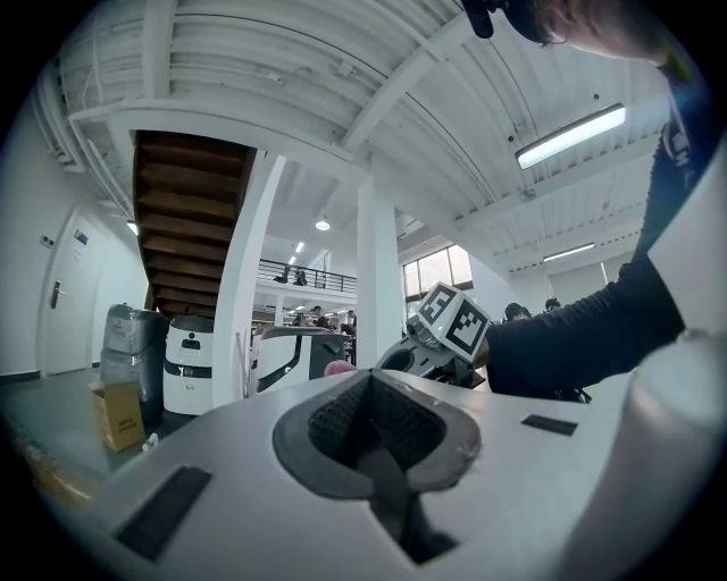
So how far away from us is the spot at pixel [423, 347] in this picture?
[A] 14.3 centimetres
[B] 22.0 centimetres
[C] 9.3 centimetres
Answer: B
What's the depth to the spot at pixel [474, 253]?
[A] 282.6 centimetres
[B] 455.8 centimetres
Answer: A
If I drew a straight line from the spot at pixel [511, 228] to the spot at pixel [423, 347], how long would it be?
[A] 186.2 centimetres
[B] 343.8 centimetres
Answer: B
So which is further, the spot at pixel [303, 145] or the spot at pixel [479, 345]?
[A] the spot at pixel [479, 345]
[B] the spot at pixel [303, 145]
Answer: B
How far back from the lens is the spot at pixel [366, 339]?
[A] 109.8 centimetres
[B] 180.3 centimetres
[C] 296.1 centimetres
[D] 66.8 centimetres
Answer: A
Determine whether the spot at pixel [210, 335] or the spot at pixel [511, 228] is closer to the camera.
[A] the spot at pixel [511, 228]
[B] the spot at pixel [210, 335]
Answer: B
